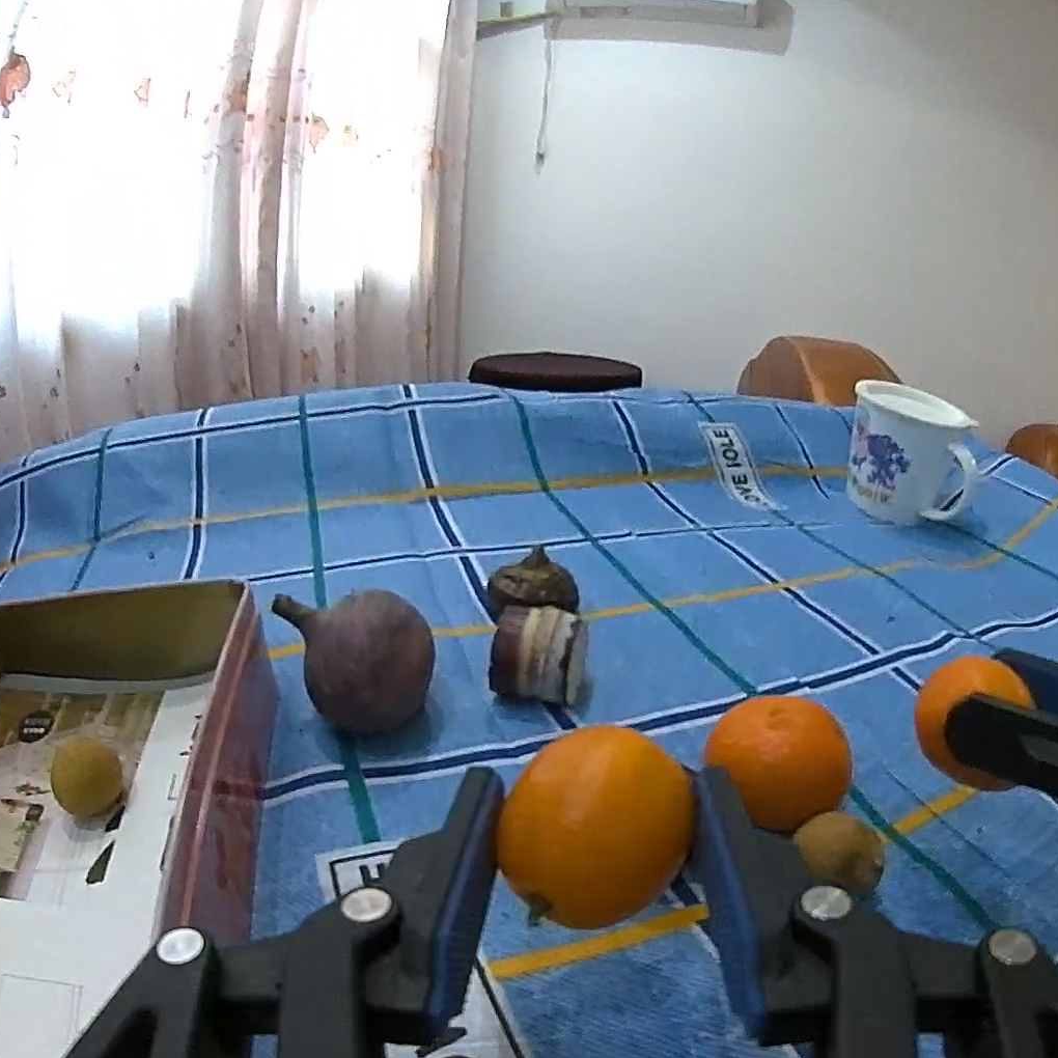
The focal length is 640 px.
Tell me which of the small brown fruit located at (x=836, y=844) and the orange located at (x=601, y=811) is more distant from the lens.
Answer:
The small brown fruit.
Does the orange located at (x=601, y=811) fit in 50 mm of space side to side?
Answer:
Yes.
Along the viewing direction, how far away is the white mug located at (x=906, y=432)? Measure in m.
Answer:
0.418 m.
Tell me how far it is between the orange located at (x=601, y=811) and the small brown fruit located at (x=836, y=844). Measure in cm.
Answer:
9.2 cm.
